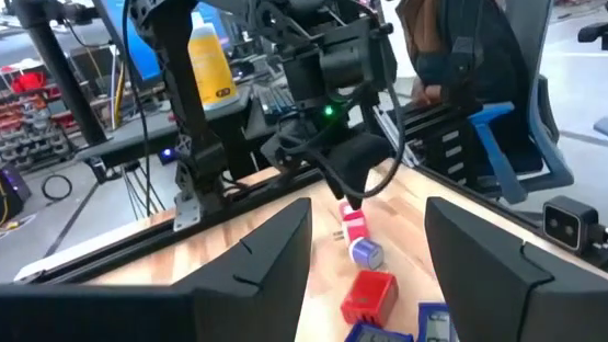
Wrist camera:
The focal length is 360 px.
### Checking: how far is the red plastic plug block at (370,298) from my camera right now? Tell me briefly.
About 37.7 centimeters from the camera.

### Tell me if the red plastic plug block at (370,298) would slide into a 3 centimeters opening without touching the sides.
no

